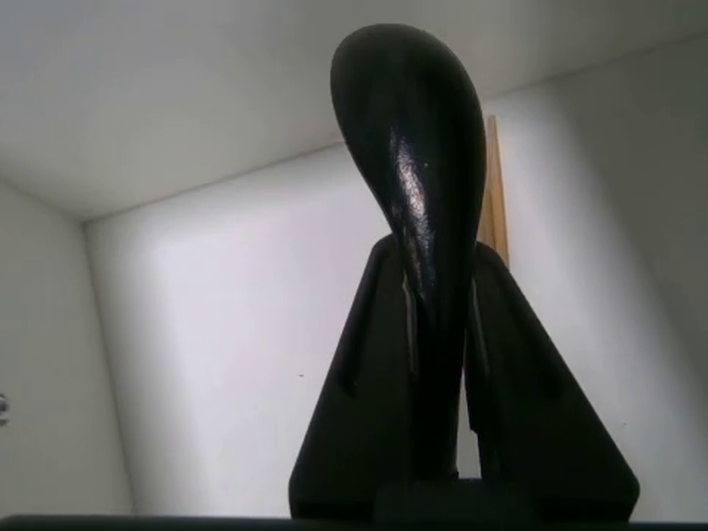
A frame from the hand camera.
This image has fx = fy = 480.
**Question:** The spot at (487, 21) and the spot at (22, 31): which one is nearer to the camera?
1) the spot at (487, 21)
2) the spot at (22, 31)
**Answer:** 2

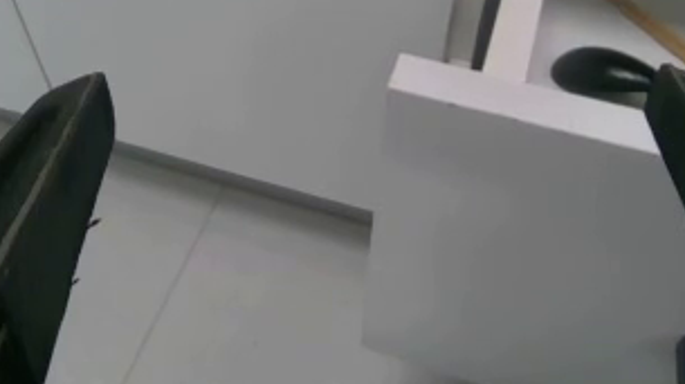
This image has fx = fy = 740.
**Question:** The spot at (614, 55) and the spot at (167, 281): which one is nearer to the camera?
1) the spot at (614, 55)
2) the spot at (167, 281)
**Answer:** 1

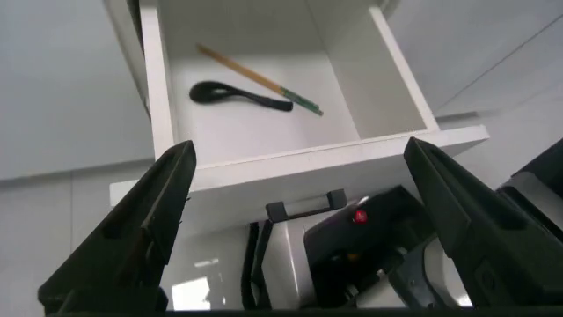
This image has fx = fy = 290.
**Question:** The spot at (493, 166) and the spot at (322, 253): which one is nearer to the camera?
1) the spot at (493, 166)
2) the spot at (322, 253)
**Answer:** 2

